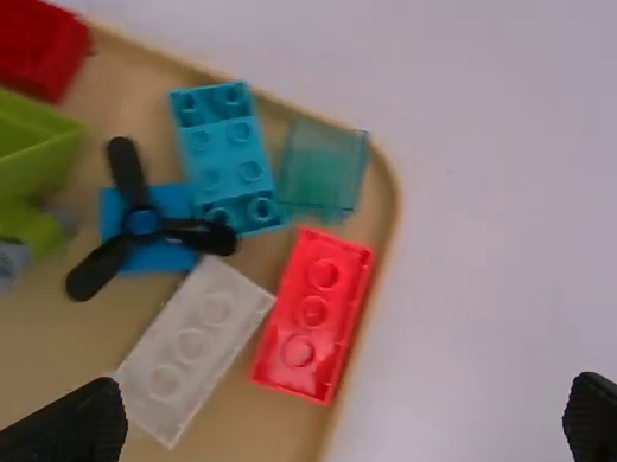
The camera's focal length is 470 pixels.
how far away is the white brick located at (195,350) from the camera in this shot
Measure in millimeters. Somewhere near 176 millimeters.
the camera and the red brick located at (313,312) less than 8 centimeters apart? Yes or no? no
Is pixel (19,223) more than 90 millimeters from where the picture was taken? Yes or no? yes
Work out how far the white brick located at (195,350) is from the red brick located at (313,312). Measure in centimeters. About 4.7 centimeters.
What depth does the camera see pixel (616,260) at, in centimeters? Its depth is about 22.4 centimeters.
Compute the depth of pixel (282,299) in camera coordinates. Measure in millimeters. Pixel (282,299) sits about 185 millimeters away.
